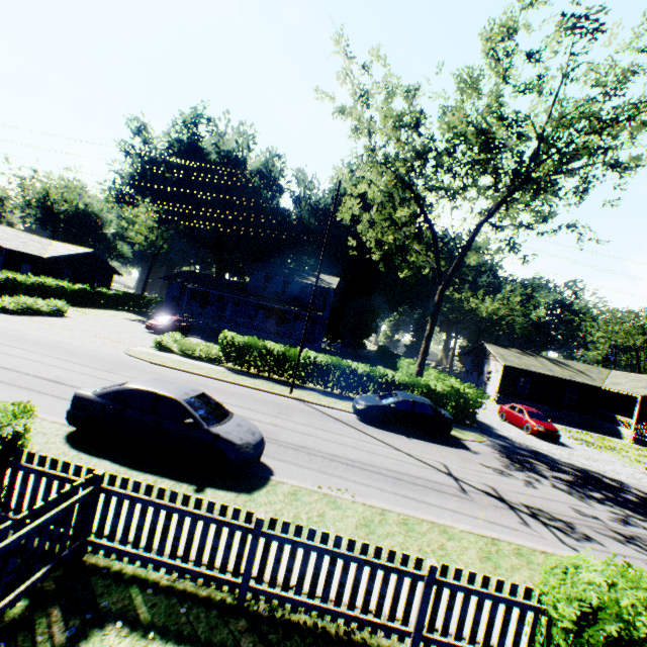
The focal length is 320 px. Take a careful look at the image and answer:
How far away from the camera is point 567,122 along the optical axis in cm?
1653

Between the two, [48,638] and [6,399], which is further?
[6,399]

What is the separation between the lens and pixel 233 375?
1883 cm

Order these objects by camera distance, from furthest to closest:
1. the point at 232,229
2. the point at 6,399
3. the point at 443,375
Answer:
the point at 232,229
the point at 443,375
the point at 6,399

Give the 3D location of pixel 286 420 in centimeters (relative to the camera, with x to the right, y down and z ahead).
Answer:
(-152, 399, 1337)

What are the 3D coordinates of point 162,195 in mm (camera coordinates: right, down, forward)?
(-25607, -20309, 51375)

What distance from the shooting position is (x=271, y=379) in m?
20.2

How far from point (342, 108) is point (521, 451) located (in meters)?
21.8

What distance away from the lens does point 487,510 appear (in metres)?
9.48

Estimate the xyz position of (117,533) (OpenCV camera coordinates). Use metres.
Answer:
(-3.37, 3.44, 5.30)

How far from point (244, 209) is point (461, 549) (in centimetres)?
4828

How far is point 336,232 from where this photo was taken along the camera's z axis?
6062cm

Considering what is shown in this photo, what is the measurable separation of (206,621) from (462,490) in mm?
8703

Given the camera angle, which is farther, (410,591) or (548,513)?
(548,513)

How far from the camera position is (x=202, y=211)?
49969mm

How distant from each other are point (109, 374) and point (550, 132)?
2381cm

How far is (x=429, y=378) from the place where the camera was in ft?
92.5

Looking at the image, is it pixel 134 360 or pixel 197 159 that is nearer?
pixel 134 360

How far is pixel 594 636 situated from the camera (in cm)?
371

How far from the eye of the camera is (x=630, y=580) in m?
4.50

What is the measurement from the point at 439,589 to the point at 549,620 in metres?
1.53

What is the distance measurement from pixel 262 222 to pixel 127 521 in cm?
5166

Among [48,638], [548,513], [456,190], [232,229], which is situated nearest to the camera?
[48,638]
